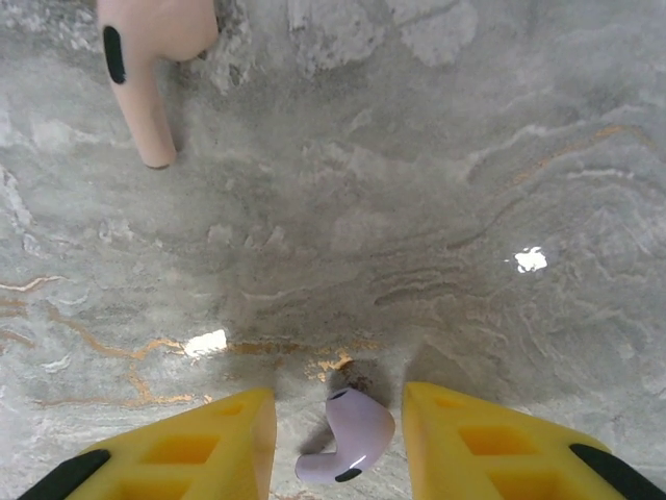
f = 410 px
1. distance from camera to the purple earbud near (349, 435)?
0.087 m
2. How far does the purple earbud near (349, 435) sit from the pale pink earbud near (146, 63)?
0.080 m
3. Point (552, 298) vs the pale pink earbud near (146, 63), which is nearer the lens?
the pale pink earbud near (146, 63)
4. Now determine: point (303, 483) or point (359, 314), which is farther from the camera?
point (303, 483)
